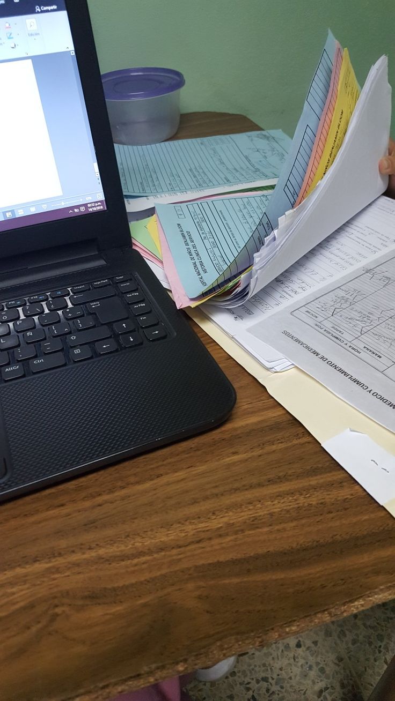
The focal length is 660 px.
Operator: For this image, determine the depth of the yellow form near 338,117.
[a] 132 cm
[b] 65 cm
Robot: [b]
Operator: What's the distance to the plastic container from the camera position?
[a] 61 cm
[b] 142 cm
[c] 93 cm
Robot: [c]
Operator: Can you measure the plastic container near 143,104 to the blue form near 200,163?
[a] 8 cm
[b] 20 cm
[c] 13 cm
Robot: [c]
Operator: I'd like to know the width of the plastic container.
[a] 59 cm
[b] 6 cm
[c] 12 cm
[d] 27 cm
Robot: [c]
